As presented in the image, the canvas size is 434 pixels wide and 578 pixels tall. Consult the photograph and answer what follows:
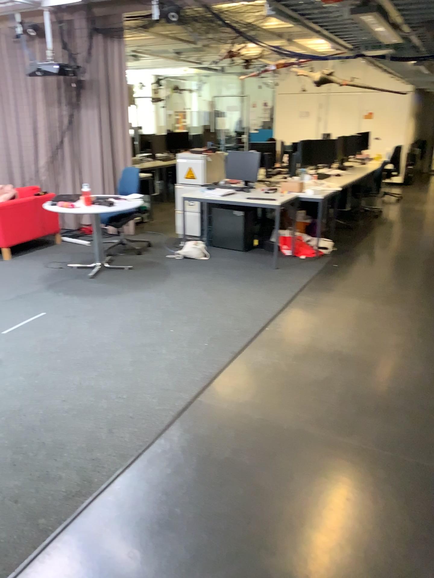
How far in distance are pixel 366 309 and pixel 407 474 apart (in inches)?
79.4

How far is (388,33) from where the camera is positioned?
3408 mm

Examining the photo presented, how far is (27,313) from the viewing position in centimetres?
399

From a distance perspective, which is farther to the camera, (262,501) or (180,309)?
(180,309)

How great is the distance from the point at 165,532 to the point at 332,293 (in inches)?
117

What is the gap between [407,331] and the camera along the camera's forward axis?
3.68 meters

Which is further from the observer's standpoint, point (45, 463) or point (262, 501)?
point (45, 463)

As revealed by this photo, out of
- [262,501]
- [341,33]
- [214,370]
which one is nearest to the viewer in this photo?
[262,501]

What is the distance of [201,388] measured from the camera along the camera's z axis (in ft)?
9.59

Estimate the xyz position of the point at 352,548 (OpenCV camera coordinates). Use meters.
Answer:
(0.52, 1.02, 1.84)

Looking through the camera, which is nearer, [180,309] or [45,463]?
[45,463]

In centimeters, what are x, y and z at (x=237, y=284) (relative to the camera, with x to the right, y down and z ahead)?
(21, 2, 467)

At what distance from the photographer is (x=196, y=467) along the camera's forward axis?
2.26 meters

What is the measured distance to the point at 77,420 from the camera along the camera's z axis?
260cm

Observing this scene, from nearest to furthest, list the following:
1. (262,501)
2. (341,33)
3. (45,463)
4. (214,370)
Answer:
(262,501) → (45,463) → (214,370) → (341,33)

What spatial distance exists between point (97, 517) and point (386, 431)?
1.50 meters

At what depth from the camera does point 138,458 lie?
2.31 metres

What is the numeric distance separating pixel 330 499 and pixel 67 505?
1119 mm

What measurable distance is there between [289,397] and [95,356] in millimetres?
1350

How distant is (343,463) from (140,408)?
3.70ft

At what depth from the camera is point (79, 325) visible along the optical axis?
378 cm

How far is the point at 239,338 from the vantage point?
11.7ft

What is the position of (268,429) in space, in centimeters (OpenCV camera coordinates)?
(28, 78, 255)
